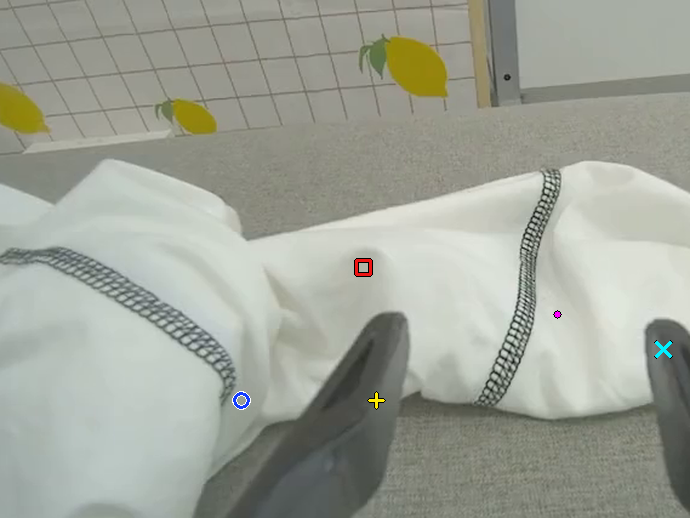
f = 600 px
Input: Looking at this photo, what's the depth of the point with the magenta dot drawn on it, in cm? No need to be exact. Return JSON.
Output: {"value_cm": 19}
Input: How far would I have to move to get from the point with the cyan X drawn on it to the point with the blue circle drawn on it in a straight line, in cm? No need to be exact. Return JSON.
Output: {"value_cm": 14}
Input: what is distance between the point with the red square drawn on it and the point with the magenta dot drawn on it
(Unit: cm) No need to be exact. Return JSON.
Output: {"value_cm": 7}
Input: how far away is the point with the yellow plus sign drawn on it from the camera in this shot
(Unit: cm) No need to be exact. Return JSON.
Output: {"value_cm": 9}
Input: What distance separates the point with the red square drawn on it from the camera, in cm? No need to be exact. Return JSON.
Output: {"value_cm": 20}
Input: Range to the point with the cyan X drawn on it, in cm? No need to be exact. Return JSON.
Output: {"value_cm": 9}
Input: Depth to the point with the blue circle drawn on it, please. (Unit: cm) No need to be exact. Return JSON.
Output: {"value_cm": 19}
